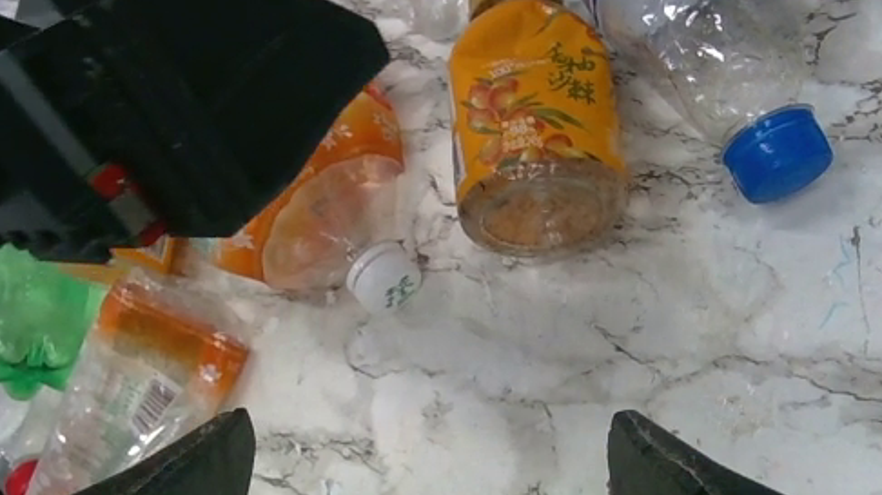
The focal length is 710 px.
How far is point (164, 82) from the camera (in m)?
0.14
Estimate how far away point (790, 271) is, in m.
0.25
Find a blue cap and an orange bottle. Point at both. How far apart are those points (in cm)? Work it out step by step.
Blue cap: pixel (779, 155), depth ≈ 22.4 cm
Orange bottle: pixel (541, 178), depth ≈ 24.1 cm
Gap in the image plane ≈ 7.4 cm
Depth gap = 24.1 - 22.4 = 1.7 cm
Distance = √(gap in the image plane² + depth gap²) = √(7.4² + 1.7²) = 7.6 cm
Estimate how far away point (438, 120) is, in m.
0.34
